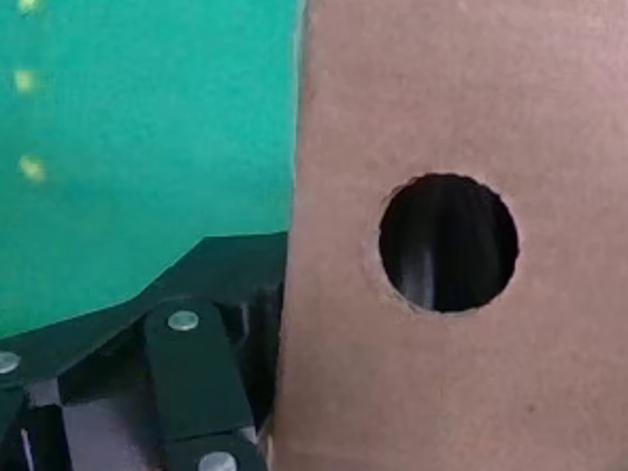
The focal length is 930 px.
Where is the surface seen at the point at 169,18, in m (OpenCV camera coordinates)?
(-0.088, -0.134, 0.571)

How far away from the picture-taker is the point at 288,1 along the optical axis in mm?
594

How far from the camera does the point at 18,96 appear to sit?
54.4 cm

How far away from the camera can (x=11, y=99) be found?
543mm

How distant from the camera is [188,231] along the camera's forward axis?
0.579 m

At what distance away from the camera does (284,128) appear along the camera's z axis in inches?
23.49

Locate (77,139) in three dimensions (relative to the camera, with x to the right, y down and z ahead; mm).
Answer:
(-138, -57, 556)

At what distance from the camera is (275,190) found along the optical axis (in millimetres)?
595

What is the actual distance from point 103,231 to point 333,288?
463mm

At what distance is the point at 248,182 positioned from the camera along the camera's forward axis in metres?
0.592

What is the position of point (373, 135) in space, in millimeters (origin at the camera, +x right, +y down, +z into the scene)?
(8, -13, 117)

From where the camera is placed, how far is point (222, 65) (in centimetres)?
58.3

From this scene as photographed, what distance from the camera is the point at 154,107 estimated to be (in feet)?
1.872
